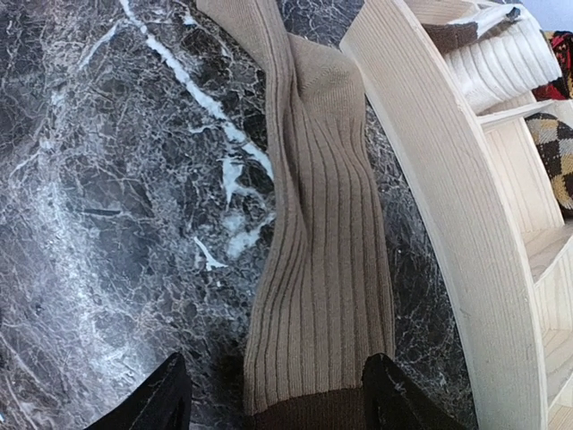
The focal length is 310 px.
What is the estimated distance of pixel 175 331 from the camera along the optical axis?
0.375ft

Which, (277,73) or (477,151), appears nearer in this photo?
(477,151)

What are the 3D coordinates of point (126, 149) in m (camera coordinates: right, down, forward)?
(-0.067, -0.030, 0.123)

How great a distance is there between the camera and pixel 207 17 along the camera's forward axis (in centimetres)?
14.5

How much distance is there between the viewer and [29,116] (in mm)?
113

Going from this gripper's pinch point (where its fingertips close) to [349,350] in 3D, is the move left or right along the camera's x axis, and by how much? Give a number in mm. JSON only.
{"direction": "right", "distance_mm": 31}

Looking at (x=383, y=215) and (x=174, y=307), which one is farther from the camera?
(x=383, y=215)

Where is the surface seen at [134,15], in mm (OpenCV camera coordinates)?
(-81, -113, 135)

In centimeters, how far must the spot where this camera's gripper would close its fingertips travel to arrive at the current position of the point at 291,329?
3.0

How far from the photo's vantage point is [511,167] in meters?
0.155

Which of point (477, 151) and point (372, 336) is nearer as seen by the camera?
point (477, 151)

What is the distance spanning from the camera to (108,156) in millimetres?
120

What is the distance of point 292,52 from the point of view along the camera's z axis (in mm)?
148

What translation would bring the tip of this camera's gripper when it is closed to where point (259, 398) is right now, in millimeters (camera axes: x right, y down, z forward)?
(-8, 25, 21)

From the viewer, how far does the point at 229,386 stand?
0.115 meters

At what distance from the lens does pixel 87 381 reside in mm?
101

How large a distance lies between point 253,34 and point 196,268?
0.118m

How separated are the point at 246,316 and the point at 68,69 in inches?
6.00

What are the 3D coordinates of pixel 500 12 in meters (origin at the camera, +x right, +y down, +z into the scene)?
(0.104, -0.094, 0.095)

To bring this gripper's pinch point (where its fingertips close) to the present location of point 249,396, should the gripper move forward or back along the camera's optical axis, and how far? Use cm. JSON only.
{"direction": "forward", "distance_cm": 2.1}

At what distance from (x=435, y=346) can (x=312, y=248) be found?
0.090 m

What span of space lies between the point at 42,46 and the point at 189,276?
0.508 feet

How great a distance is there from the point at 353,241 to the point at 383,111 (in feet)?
0.235

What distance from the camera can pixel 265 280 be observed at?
12.5cm
